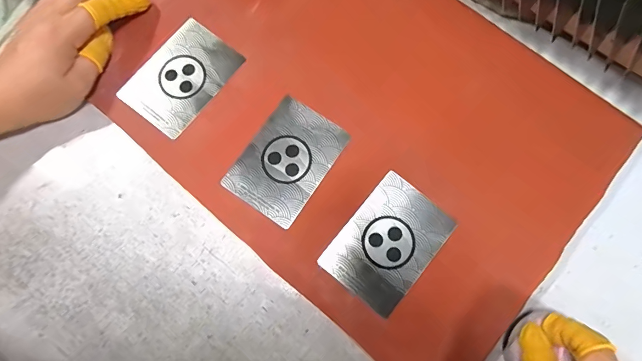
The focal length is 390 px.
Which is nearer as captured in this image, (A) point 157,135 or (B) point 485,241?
(B) point 485,241

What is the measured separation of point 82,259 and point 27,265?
0.138 ft

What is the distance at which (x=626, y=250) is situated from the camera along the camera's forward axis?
0.945ft

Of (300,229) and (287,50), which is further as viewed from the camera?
(287,50)

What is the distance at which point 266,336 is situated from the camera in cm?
28.1

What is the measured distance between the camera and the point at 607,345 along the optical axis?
8.84 inches

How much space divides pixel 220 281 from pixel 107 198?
110mm

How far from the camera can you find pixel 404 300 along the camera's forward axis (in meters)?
0.28

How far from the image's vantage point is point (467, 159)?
28.8 centimetres

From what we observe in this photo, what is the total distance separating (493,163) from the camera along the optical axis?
28.5cm

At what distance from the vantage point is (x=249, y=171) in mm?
298

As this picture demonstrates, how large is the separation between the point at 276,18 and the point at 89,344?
28.8 cm

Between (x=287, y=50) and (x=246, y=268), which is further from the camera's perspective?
(x=287, y=50)

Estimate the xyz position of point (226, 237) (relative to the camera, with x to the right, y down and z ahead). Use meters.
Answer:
(-0.071, 0.043, 0.296)

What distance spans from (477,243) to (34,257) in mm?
326

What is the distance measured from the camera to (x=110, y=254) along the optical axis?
296 mm

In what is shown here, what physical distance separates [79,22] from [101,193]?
0.13 meters

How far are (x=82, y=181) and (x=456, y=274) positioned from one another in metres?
0.29

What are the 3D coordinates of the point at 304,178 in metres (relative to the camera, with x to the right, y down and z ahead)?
(-0.013, -0.001, 0.296)

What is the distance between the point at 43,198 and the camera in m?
0.31

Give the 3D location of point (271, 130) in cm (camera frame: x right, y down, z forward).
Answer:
(-3.8, -3.8, 30.3)
